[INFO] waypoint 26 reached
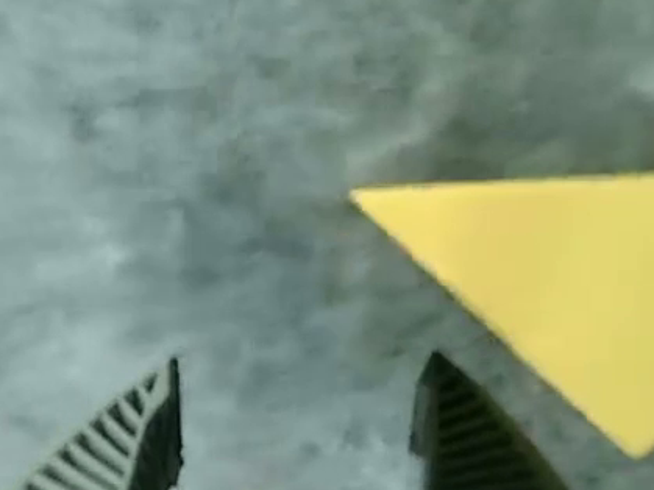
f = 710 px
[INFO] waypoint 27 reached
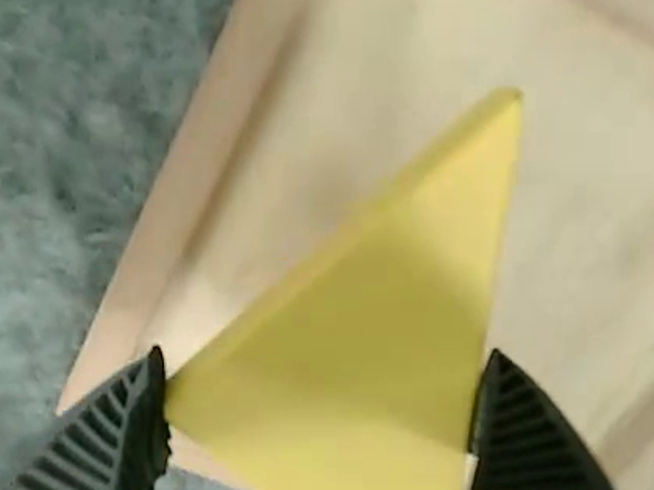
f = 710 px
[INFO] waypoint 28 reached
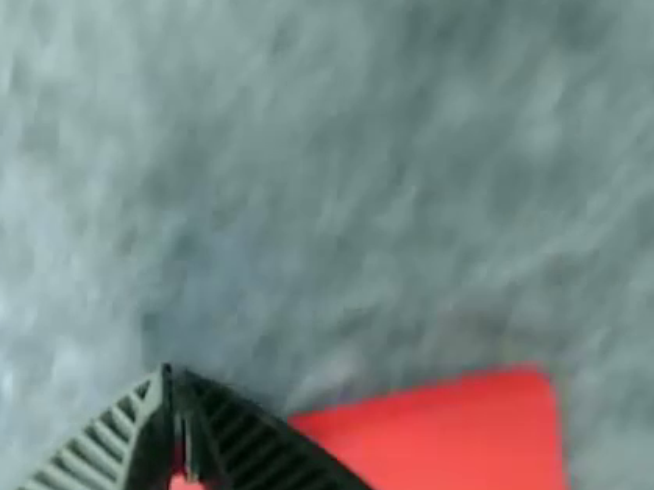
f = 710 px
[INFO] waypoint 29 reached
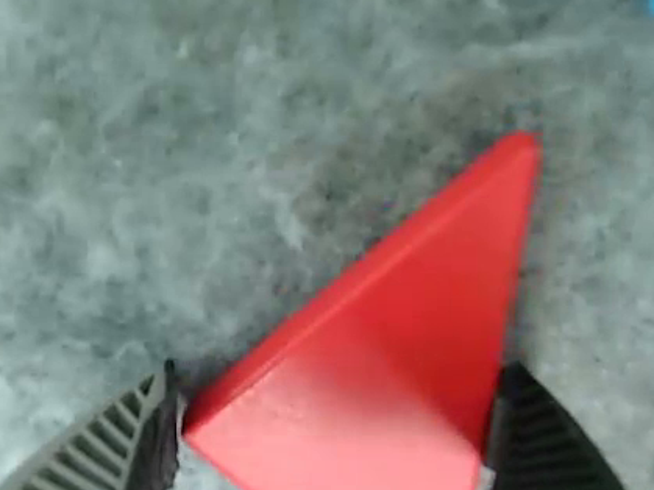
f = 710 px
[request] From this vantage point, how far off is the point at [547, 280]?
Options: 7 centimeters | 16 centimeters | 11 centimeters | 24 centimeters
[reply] 11 centimeters
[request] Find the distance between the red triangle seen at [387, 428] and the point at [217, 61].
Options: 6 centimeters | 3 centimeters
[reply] 6 centimeters
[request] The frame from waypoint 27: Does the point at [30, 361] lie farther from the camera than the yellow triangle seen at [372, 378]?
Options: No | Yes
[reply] Yes
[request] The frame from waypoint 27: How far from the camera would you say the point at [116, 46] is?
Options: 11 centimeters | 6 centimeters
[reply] 11 centimeters
